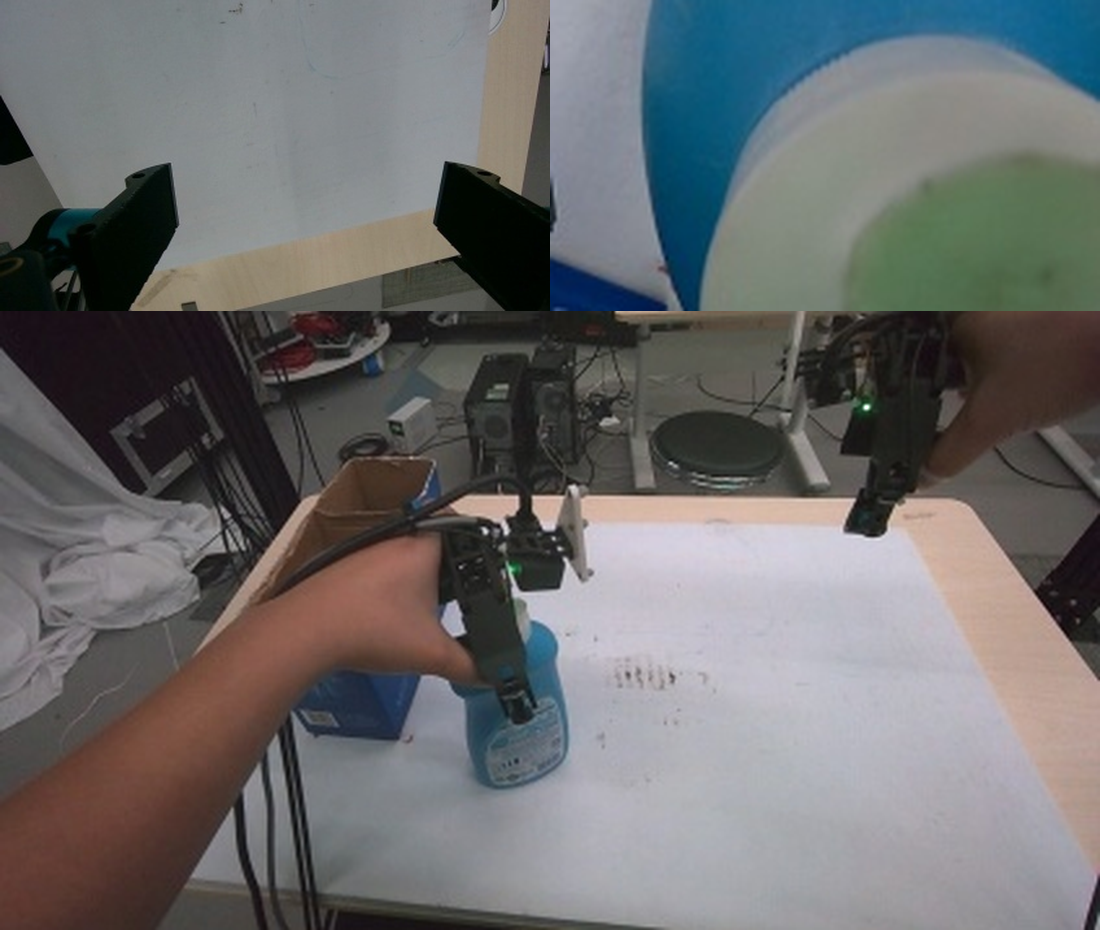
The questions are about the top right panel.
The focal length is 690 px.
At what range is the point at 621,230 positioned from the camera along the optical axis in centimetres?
25.0

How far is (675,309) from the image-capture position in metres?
0.26

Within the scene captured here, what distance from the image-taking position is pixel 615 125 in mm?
237

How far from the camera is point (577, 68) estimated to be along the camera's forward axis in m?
0.23

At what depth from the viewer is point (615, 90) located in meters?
0.23

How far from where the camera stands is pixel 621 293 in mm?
254
